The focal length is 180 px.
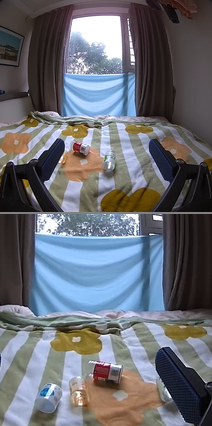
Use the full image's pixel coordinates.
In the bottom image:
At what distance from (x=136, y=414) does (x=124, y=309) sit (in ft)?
3.286

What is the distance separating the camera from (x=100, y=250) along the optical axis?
125.8cm

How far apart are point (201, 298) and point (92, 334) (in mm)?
1087

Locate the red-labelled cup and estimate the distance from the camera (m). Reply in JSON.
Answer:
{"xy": [107, 372], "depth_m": 0.576}

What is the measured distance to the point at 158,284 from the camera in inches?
56.09

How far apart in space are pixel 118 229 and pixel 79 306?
744 mm

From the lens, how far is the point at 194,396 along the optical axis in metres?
0.076

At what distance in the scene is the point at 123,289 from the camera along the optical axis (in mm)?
1362

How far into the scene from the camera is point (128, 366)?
68.3 cm

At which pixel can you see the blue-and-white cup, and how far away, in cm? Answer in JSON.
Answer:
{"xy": [49, 397], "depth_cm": 42.9}

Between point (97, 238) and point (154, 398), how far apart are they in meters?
1.119

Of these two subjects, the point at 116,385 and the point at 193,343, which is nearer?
the point at 116,385

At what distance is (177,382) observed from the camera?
3.68 inches

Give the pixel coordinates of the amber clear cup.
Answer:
(79,391)

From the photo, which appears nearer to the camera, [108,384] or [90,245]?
[108,384]

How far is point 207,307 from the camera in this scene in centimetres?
144.1

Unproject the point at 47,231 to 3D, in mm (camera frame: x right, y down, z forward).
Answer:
(-453, -706, 1308)

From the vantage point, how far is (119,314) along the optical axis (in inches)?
46.71

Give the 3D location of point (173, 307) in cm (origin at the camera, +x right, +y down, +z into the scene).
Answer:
(54.7, -8.8, 142.4)
